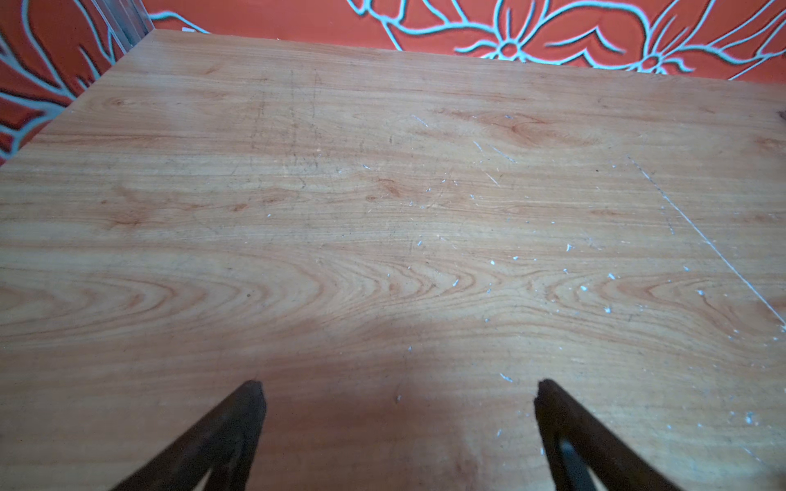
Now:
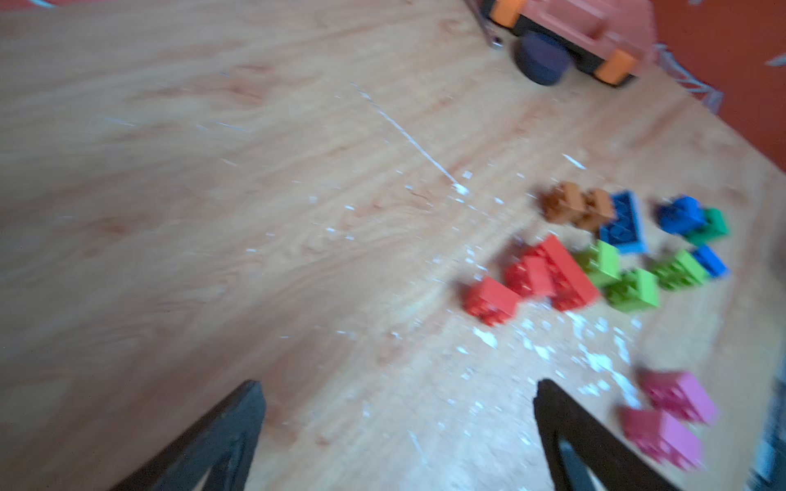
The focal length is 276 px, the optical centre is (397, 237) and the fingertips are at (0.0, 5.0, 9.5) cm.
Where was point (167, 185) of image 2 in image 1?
[439, 176]
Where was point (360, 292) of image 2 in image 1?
[611, 383]
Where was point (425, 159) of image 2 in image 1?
[728, 270]
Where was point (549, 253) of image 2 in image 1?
out of view
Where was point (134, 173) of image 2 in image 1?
[419, 158]
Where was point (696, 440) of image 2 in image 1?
out of view
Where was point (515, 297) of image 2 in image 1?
out of view
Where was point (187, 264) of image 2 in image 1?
[434, 244]
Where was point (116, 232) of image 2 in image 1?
[393, 193]
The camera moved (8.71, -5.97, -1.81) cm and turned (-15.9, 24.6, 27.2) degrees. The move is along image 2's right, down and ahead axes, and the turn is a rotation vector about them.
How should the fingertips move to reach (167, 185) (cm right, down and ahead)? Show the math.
In image 1: (439, 176)
Lens distortion: small
Corrected for the turn = (439, 176) rotated by (15.9, -24.6, -27.2) degrees = (260, 100)
Shift in x = 260 − 167 = 93 px
Pixels from centre = 260 − 397 = -137 px
Depth = (focal length × move right − pixels from centre × move ahead) ÷ shift = (276 × 8.71 − (-137) × (-1.81)) ÷ 93 = (2403.96 − 247.97) ÷ 93 = 2155.99 ÷ 93 = 23.2 cm
Right of the camera ≈ -19.5 cm
Down from the camera ≈ -4.1 cm
From the fingertips = (right, down, depth) − fingertips = (-19.5, -4.1, 23.2) − (0.0, 5.0, 9.5) = (-19.5, -9.1, 13.7) cm
Would the fingertips close on that exact spot? no
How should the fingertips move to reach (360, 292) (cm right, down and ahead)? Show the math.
In image 1: (611, 383)
Lens distortion: small
Corrected for the turn = (611, 383) rotated by (15.9, -24.6, -27.2) degrees = (473, 218)
Shift in x = 473 − 360 = 113 px
Pixels from centre = 473 − 397 = 76 px
Depth = (focal length × move right − pixels from centre × move ahead) ÷ shift = (276 × 8.71 − 76 × (-1.81)) ÷ 113 = (2403.96 − (-137.56)) ÷ 113 = 2541.52 ÷ 113 = 22.5 cm
Right of the camera ≈ -3.0 cm
Down from the camera ≈ 4.2 cm
From the fingertips = (right, down, depth) − fingertips = (-3.0, 4.2, 22.5) − (0.0, 5.0, 9.5) = (-3.0, -0.8, 13.0) cm
Would the fingertips close on that exact spot? no
